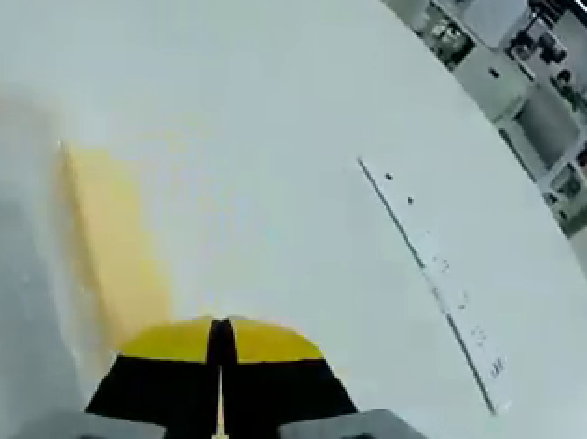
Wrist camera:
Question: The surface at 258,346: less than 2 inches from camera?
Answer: no

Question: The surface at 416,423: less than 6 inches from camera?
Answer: no

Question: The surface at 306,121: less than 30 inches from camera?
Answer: yes

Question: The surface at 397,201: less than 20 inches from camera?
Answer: yes

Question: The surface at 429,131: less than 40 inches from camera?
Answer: yes

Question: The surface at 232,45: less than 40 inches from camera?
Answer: yes

